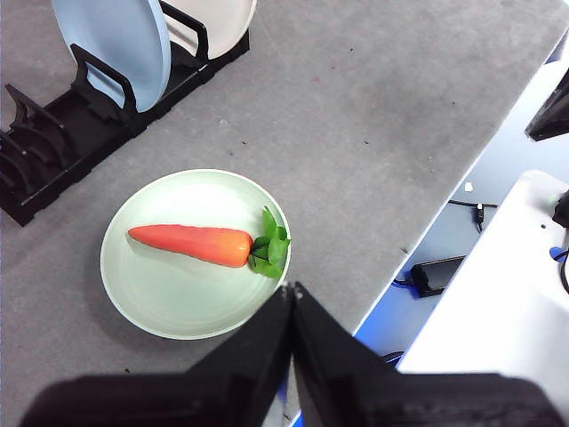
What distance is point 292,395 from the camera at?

I'd estimate 391 millimeters.

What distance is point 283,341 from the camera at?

I'd estimate 104 millimeters.

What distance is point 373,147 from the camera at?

I'd estimate 547 millimeters.

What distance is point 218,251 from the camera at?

I'd estimate 434 millimeters.

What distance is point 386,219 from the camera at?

I'd estimate 492 millimeters.

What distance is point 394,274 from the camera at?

I'd estimate 456 millimeters.

